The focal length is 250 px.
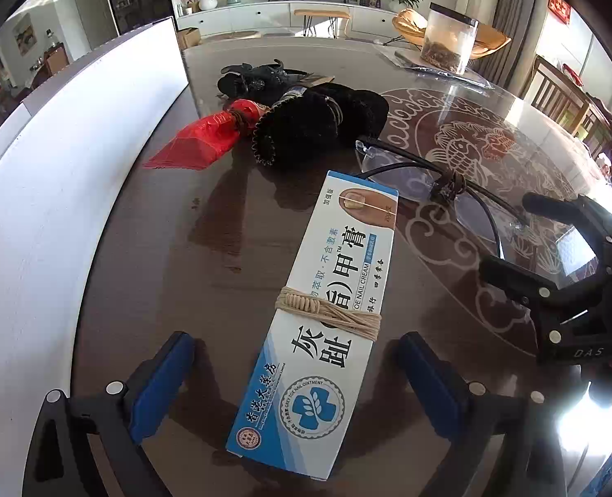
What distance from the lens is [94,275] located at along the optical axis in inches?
5.13

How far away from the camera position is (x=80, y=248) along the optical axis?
0.113 meters

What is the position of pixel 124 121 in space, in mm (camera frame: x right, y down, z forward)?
(-141, -104, 142)

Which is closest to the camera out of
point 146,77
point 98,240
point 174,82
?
point 98,240

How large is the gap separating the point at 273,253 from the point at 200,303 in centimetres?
5.0

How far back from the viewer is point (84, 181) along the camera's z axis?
11.2 centimetres

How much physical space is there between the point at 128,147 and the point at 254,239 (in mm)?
137

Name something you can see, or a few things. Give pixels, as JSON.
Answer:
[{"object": "long white panel", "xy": [54, 184]}, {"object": "black hair ornament", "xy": [251, 82]}, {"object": "red packet", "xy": [206, 143]}]

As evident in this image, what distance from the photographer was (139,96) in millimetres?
154

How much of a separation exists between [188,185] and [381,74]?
0.989 ft

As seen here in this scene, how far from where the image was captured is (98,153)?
122 mm

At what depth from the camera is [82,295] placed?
0.114 m

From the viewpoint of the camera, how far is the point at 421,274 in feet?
0.458

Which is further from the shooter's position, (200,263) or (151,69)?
(151,69)

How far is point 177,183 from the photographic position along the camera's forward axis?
0.551ft

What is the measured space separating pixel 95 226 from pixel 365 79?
332 millimetres

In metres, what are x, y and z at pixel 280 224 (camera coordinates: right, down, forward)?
(-0.015, -0.014, 0.151)
